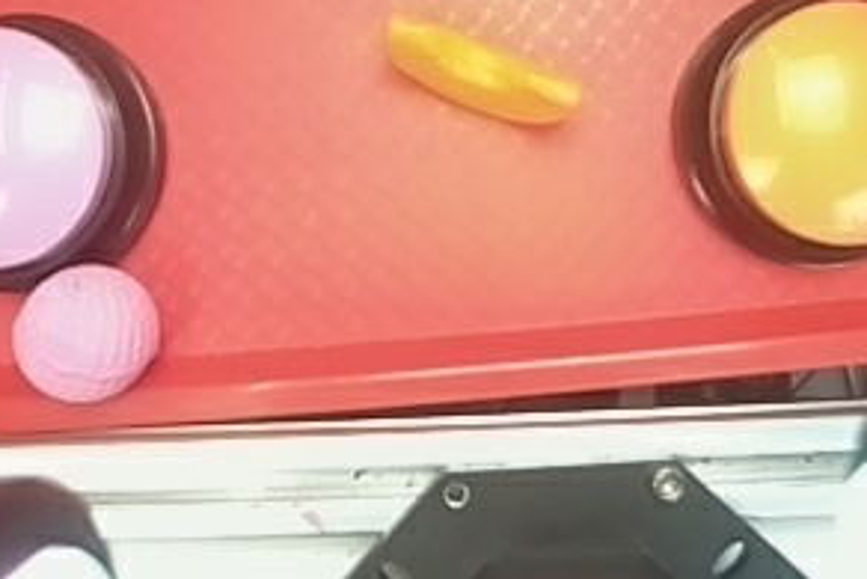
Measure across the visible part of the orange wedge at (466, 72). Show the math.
True size: about 5.8 cm
Edges: (388, 39), (568, 115)
Size in pixels = sqrt((568 - 388)^2 + (115 - 39)^2) = 195 px
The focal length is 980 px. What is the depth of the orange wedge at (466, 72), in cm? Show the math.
Distance from the camera = focal length * true size / size in pixels = 980 * 5.8 / 195 = 29.1 cm
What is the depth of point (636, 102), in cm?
31.8
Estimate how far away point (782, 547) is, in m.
0.296
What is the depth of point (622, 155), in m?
0.317
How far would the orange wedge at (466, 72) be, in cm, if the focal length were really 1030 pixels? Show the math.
Distance from the camera = focal length * true size / size in pixels = 1030 * 5.8 / 195 = 30.6 cm
